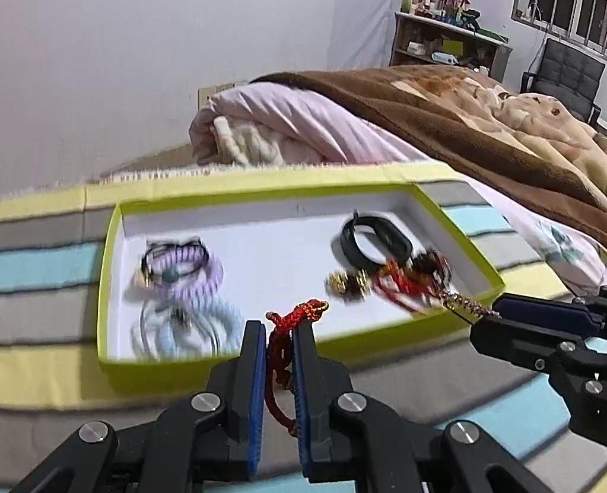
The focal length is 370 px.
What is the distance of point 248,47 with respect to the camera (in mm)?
1350

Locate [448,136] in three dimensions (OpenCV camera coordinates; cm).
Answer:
(28.1, -20.7, 63.7)

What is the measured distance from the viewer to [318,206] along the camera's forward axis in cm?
33.5

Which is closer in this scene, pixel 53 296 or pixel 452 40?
pixel 53 296

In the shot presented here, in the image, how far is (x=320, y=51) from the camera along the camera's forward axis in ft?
5.546

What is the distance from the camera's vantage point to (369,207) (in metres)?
0.354

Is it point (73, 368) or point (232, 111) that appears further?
point (232, 111)

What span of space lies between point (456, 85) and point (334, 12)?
3.129 feet

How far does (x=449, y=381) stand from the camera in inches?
8.63

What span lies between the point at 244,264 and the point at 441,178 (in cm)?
28.9

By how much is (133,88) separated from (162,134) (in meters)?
0.236

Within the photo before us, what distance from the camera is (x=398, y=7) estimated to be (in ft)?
6.536

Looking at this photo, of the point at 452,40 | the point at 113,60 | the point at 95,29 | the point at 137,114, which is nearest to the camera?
the point at 95,29

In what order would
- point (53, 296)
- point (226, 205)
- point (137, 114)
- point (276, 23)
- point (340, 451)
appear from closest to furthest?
point (340, 451) → point (53, 296) → point (226, 205) → point (137, 114) → point (276, 23)

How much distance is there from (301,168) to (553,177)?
0.551m

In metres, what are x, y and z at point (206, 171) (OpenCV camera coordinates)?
(-0.105, -0.082, 0.380)

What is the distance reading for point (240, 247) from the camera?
29.4 cm

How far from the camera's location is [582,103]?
1689 mm

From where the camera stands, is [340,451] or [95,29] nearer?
[340,451]

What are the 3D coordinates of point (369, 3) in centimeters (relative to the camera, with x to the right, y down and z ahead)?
(41.0, -141.7, 177.3)

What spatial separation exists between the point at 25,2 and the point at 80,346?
42.02 inches

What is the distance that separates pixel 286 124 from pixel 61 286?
46.7 cm

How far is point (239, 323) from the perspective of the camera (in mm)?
230
